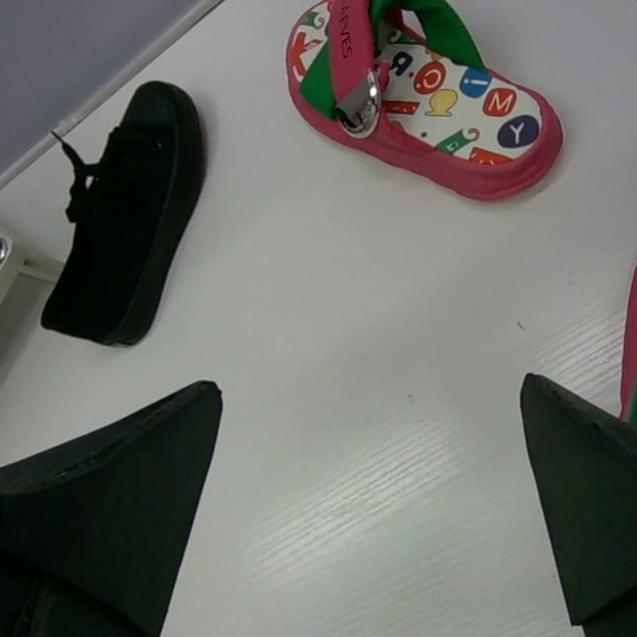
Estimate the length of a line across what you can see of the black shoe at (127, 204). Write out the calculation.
Physical size: about 23.9 cm
Opposite edges: (112, 343), (140, 86)
Size in the image = sqrt((140 - 112)^2 + (343 - 86)^2) = 259 px
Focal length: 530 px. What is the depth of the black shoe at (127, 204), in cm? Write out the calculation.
Distance = focal length * physical size / size in the image = 530 * 23.9 / 259 = 48.9 cm
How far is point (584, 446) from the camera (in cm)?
10.1
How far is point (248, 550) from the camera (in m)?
0.388
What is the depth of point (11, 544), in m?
0.067
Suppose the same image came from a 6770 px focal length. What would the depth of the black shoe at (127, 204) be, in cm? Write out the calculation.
Distance = focal length * physical size / size in the image = 6770 * 23.9 / 259 = 624.7 cm
